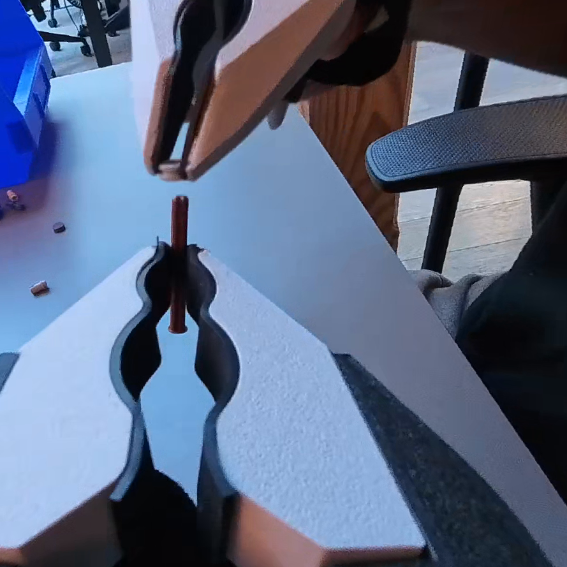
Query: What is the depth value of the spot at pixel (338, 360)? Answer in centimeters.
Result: about 9.9 centimeters
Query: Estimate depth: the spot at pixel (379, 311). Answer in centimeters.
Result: about 25.6 centimeters
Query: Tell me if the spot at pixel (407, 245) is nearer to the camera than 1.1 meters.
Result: no
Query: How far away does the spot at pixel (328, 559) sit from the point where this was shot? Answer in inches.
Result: about 2.5 inches
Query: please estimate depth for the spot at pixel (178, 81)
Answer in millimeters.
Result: about 130 millimeters
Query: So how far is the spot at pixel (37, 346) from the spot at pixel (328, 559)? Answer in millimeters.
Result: about 62 millimeters
